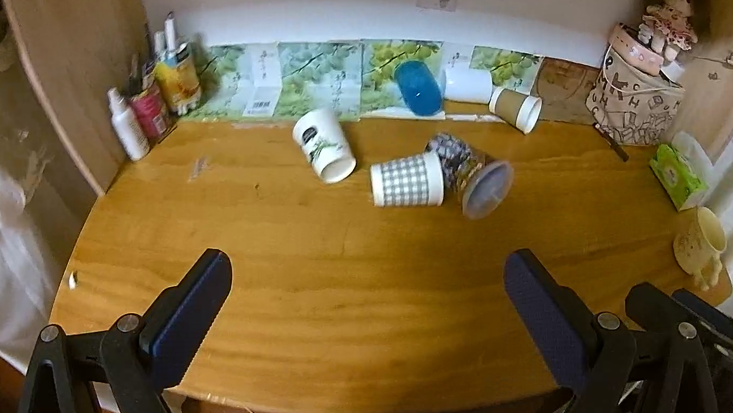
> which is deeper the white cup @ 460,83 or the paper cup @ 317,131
The white cup.
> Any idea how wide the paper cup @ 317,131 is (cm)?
6.0 centimeters.
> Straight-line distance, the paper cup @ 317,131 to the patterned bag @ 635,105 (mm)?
618 millimeters.
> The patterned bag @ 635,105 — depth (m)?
0.491 meters.
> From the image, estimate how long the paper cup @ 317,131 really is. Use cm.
11.0 centimeters.
